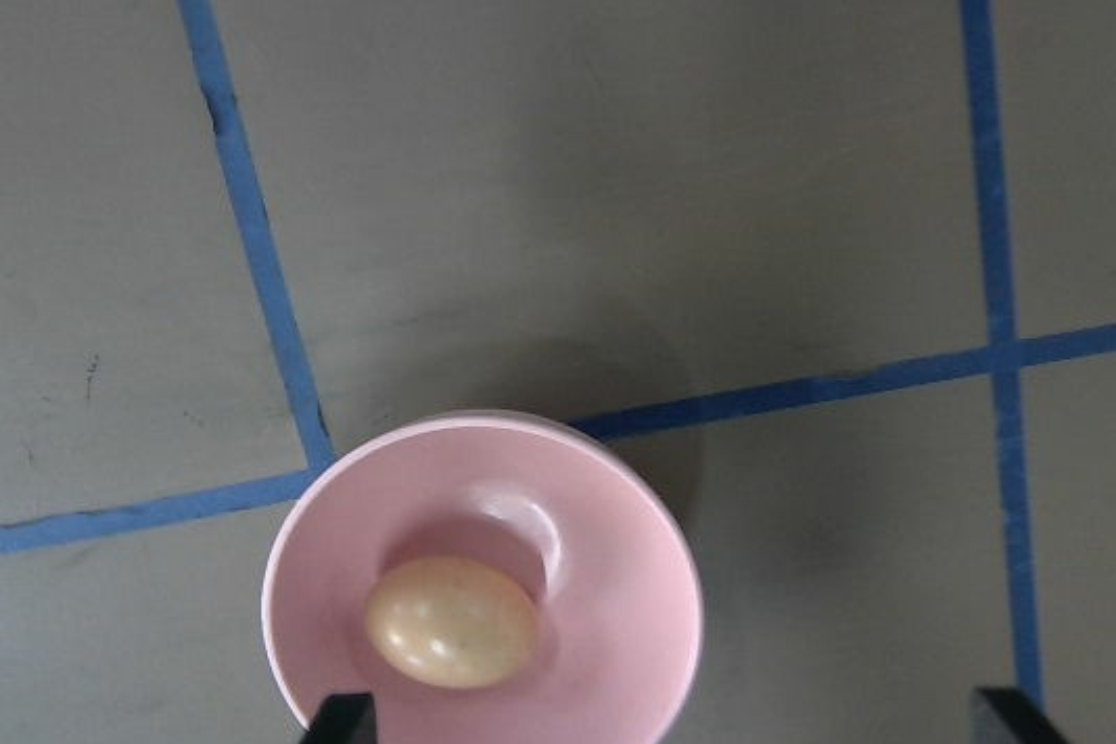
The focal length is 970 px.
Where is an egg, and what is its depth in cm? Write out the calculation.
Pixel: (452, 621)
Opposite edges: (366, 622), (536, 622)
Size in pixels = 536 - 366 = 170 px
Real size ≈ 5.8 cm
Distance = focal length · real size / size in pixels = 970 · 5.8 / 170 = 33.1 cm
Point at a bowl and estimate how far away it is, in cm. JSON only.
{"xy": [513, 492], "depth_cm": 33.1}
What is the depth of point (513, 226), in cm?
32.0
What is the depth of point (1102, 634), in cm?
36.2
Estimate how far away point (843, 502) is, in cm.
34.7
